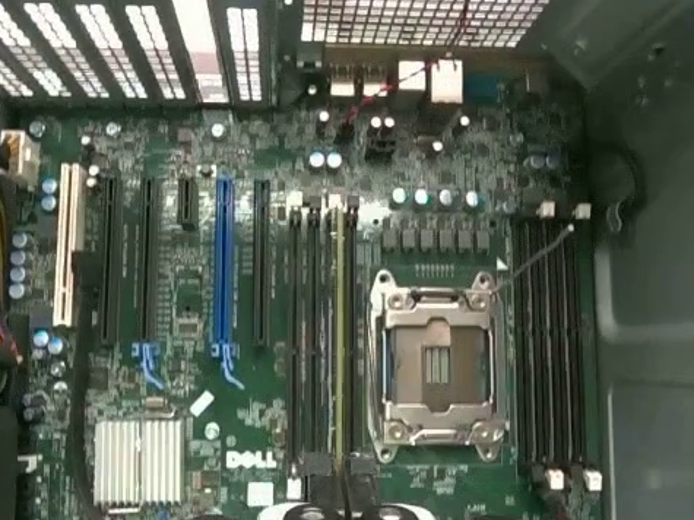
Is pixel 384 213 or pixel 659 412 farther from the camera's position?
pixel 384 213

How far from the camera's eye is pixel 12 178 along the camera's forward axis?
0.969 feet

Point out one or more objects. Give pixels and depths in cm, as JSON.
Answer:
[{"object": "socket", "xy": [434, 364], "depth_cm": 31.4}, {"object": "case", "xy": [674, 230], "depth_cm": 27.3}, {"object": "ram", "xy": [339, 348], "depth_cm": 31.0}, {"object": "board", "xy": [178, 304], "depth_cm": 30.7}]

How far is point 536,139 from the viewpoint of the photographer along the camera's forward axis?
1.135ft

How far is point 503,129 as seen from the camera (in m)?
0.34

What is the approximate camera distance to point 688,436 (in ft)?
0.84

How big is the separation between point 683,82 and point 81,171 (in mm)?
295

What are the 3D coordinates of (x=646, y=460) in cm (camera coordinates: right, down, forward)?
(14.7, 9.9, 28.5)

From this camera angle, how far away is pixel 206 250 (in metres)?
0.31

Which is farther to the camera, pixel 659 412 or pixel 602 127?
pixel 602 127

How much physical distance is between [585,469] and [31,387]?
29.7 cm

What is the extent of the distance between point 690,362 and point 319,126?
0.709 ft

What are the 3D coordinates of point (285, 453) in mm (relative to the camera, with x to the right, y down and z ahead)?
(-33, 103, 300)

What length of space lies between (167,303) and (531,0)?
0.752 ft

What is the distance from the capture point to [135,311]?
0.993 ft

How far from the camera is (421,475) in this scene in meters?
0.31

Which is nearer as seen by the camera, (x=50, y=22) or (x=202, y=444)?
(x=50, y=22)

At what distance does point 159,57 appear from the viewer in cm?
27.2
